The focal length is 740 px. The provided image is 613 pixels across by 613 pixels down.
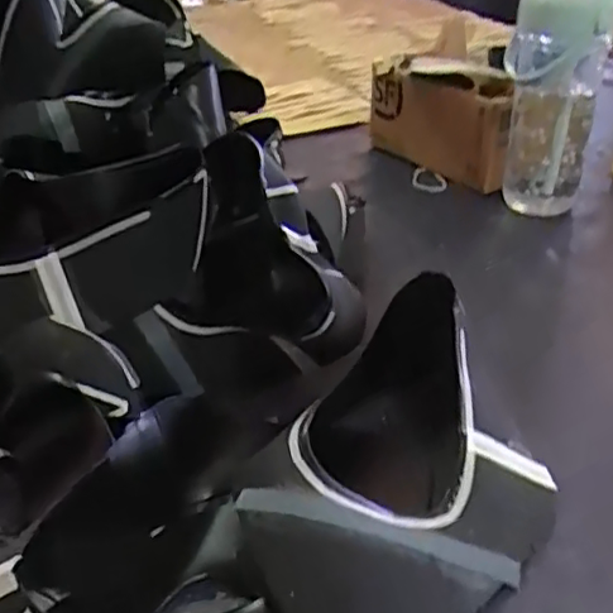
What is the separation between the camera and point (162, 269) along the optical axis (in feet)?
1.868

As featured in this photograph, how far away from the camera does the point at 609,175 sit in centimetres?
88.2

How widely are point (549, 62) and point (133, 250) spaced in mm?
431

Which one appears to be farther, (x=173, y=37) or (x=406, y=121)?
(x=406, y=121)

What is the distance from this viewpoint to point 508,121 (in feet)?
2.557

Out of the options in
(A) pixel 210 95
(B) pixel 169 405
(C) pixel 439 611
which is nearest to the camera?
(C) pixel 439 611

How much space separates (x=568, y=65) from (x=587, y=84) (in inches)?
1.32

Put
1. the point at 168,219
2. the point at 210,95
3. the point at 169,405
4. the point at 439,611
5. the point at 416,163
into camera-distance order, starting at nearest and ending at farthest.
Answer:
1. the point at 439,611
2. the point at 169,405
3. the point at 168,219
4. the point at 210,95
5. the point at 416,163

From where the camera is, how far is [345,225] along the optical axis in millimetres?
680

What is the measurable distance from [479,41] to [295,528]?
2.462 ft

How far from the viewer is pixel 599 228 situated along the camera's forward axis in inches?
30.18

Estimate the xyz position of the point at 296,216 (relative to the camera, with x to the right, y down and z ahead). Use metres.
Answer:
(-0.008, -0.067, 0.561)

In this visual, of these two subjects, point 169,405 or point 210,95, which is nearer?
point 169,405

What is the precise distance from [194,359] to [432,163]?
46.9 centimetres

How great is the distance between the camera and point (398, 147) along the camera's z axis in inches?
37.39

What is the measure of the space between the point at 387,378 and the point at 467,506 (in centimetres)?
12.9

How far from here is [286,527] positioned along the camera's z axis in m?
0.379

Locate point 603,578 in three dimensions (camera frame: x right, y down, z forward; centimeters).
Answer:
(16.1, 14.7, 39.7)

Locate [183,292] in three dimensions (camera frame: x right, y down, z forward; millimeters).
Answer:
(-97, -11, 591)

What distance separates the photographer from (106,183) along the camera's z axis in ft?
1.839

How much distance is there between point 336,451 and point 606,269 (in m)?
0.331

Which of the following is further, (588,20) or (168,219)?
(588,20)

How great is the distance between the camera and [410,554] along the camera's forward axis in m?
0.381
